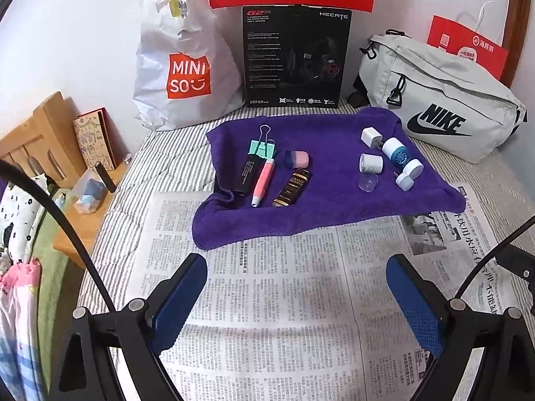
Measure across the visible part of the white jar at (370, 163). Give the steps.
Physical size ≈ 3.8 cm
Edge pixels: (359, 162), (383, 166)
Size in pixels = √((383 - 359)² + (166 - 162)²) = 24 px
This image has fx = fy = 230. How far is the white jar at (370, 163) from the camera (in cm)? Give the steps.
Distance = focal length · physical size / size in pixels = 230 · 3.8 / 24 = 36.4 cm
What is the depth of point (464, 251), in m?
0.27
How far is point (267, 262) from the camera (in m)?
0.26
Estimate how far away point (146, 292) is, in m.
0.21
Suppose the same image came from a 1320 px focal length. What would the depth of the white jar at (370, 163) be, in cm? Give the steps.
Distance = focal length · physical size / size in pixels = 1320 · 3.8 / 24 = 209.0 cm
